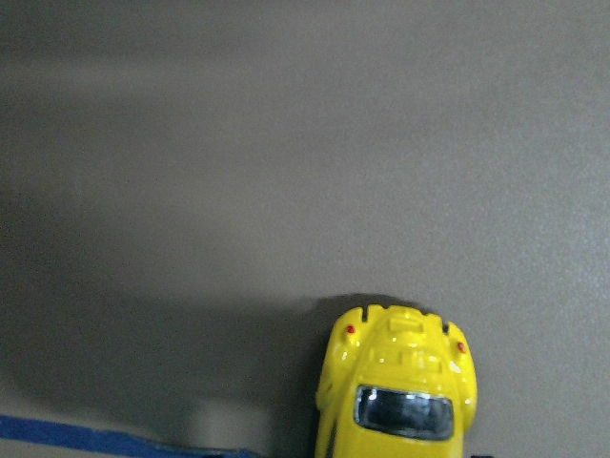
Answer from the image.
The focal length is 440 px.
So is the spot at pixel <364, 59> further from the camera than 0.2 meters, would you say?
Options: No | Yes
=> No
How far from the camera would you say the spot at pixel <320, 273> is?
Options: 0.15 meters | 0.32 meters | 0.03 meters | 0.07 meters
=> 0.15 meters
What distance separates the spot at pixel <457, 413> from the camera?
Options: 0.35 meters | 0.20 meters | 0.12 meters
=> 0.12 meters
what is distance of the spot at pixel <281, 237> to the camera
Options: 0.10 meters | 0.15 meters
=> 0.15 meters
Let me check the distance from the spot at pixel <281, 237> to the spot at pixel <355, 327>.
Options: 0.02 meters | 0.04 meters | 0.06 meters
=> 0.04 meters
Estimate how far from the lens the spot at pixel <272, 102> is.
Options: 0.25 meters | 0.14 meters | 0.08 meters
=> 0.14 meters
